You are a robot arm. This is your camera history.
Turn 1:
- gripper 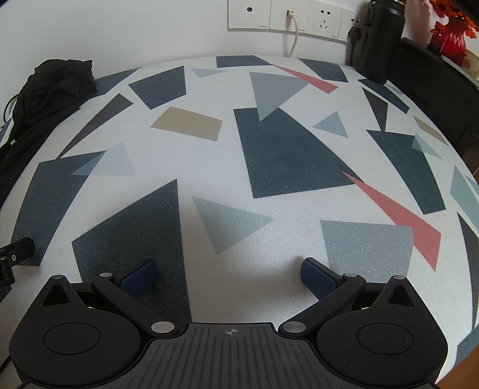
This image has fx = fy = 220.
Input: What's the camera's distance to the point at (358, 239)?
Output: 16.5 cm
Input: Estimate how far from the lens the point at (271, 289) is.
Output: 14.5 cm
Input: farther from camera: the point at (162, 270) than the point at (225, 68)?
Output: no
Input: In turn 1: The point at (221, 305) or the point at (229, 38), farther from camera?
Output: the point at (229, 38)
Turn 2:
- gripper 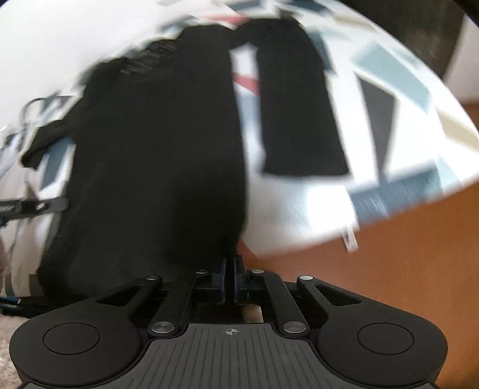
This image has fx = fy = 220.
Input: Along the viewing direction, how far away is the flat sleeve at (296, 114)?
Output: 21.2 cm
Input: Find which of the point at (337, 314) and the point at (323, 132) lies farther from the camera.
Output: the point at (323, 132)
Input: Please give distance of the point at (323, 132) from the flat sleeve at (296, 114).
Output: 3.5 cm
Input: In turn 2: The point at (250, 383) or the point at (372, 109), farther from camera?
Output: the point at (372, 109)
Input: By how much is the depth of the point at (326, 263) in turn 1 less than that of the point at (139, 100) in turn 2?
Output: 10.7 cm
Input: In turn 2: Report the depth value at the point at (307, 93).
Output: 21.8 cm
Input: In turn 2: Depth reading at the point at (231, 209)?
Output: 19.9 cm
